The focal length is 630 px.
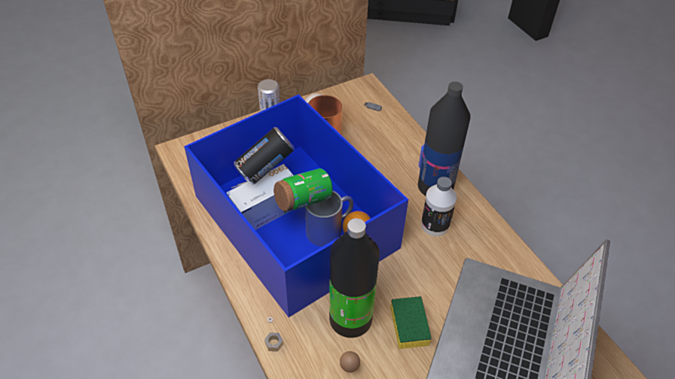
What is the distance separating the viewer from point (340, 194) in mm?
1513

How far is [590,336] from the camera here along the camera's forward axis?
1066mm

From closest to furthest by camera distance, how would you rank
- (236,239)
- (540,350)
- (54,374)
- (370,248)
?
(370,248)
(540,350)
(236,239)
(54,374)

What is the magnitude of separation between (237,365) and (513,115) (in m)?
1.562

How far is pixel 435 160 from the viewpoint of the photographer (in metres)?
1.419

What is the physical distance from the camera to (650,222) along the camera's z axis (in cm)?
233.1

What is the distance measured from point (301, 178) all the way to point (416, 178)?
1.214ft

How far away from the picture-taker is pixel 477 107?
273.8cm

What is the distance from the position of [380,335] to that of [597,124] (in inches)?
71.81

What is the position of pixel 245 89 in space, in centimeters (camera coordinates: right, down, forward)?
(-24.9, -27.4, 172.2)

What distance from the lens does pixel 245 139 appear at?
4.840 feet

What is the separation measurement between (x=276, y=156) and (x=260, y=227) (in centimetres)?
19.1

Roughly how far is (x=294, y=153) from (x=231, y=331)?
718mm

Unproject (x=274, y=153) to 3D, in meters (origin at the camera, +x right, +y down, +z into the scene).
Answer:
(-0.133, -0.077, 1.339)

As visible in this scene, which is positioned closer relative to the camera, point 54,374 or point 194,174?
point 194,174

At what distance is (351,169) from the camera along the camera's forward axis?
1430mm

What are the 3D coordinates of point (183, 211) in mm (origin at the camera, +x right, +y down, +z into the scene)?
(-471, 68, 1937)

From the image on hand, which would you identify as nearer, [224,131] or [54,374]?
[224,131]

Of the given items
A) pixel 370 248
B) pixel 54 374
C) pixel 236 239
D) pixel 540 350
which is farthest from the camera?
pixel 54 374

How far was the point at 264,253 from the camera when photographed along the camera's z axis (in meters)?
1.228

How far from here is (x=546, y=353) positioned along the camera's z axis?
124.0 cm

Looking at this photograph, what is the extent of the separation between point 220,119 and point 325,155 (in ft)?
1.309

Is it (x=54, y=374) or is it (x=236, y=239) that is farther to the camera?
(x=54, y=374)
